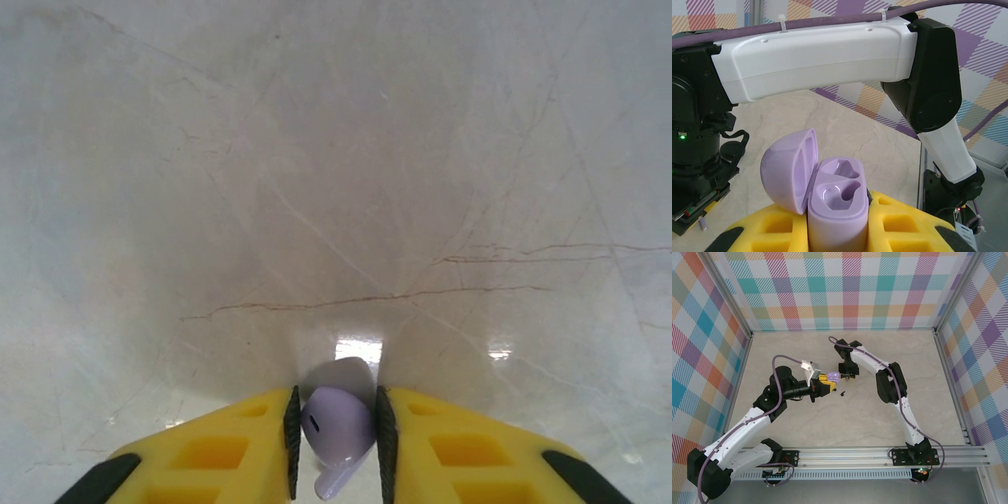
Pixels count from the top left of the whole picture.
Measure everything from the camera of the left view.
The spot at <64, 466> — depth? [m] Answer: 0.112m
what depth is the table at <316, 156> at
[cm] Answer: 7.1cm
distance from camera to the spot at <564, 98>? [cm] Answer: 6.4cm
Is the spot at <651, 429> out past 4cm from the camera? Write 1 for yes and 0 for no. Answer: 1
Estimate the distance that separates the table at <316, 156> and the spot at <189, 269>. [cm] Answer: 3.5cm
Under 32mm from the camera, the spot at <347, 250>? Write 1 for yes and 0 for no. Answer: 0
